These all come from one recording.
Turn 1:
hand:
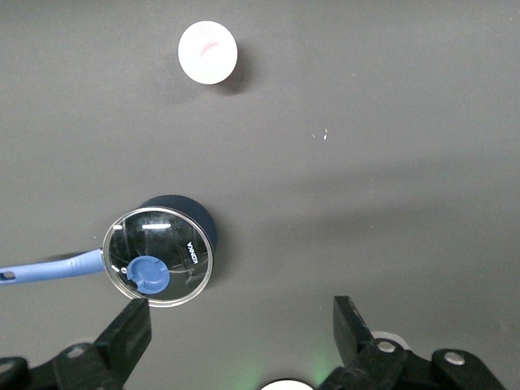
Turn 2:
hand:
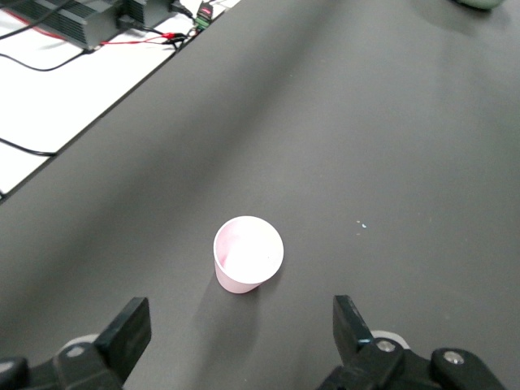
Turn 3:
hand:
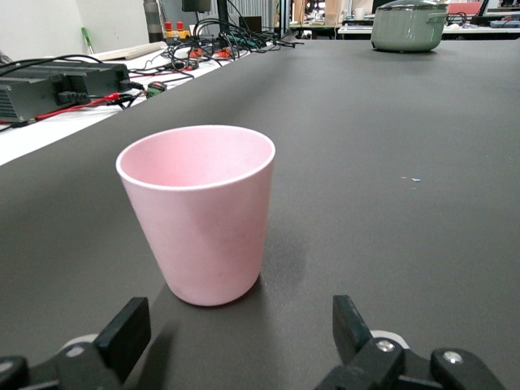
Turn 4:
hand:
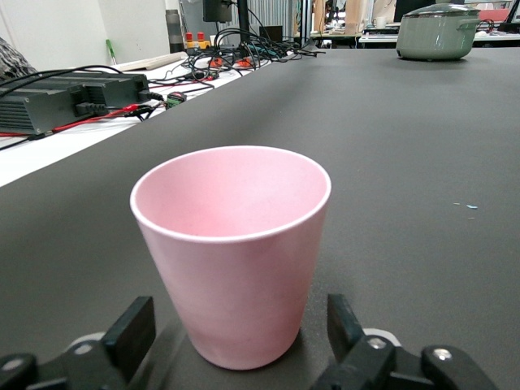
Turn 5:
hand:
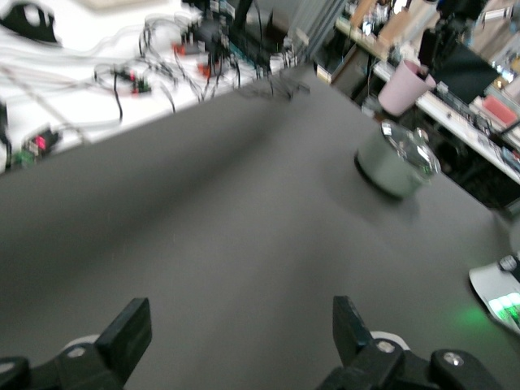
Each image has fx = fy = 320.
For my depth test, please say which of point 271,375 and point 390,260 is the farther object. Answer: point 390,260
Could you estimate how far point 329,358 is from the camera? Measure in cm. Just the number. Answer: 53.4
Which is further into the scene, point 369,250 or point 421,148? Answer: point 421,148
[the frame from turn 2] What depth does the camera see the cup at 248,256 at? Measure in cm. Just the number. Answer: 41.1
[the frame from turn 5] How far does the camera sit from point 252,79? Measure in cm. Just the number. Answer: 108.6
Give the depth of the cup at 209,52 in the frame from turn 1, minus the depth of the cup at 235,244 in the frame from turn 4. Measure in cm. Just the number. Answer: 32.4
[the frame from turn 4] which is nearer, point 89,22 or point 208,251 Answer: point 208,251
